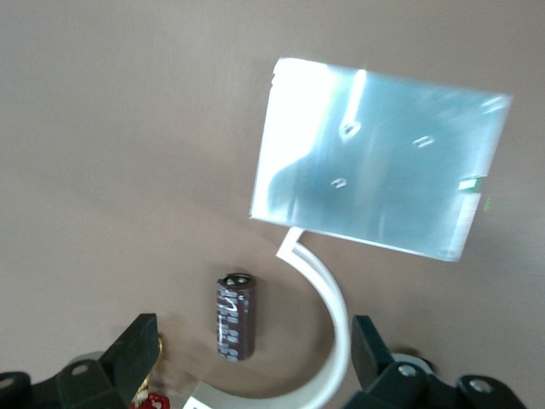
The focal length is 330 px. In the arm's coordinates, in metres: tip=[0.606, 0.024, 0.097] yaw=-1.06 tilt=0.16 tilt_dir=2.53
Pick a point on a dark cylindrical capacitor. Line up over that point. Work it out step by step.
Dark cylindrical capacitor: at (234, 315)
Spot straight below the gripper: (281, 265)
Gap right in the image: about -0.033 m
Gap up in the image: about -0.032 m
Image right, in the arm's axes = (cos(yaw), sin(yaw)) = (cos(-1.06), sin(-1.06)) = (0.489, -0.872)
Image up, in the arm's axes = (-sin(yaw), cos(yaw)) = (0.872, 0.489)
Move = gap right * image right + gap up * image up = -0.033 * (0.489, -0.872) + (-0.032) * (0.872, 0.489) = (-0.044, 0.013) m
Target = tip + move = (0.606, 0.024) + (-0.044, 0.013) = (0.562, 0.037) m
Distance to move = sqrt((-0.044)^2 + 0.013^2) = 0.046 m
Lined up to begin with (within 0.02 m)? 0.046 >= 0.02, so no
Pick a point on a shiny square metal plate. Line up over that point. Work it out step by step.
Shiny square metal plate: at (375, 158)
Spot straight below the gripper: (281, 265)
Gap right in the image: about 0.064 m
Gap up in the image: about 0.084 m
Image right, in the arm's axes = (cos(yaw), sin(yaw)) = (cos(-1.06), sin(-1.06)) = (0.489, -0.872)
Image up, in the arm's axes = (-sin(yaw), cos(yaw)) = (0.872, 0.489)
Move = gap right * image right + gap up * image up = 0.064 * (0.489, -0.872) + 0.084 * (0.872, 0.489) = (0.105, -0.015) m
Target = tip + move = (0.606, 0.024) + (0.105, -0.015) = (0.711, 0.009) m
Distance to move = sqrt(0.105^2 + (-0.015)^2) = 0.106 m
Lined up to begin with (within 0.02 m)? 0.106 >= 0.02, so no
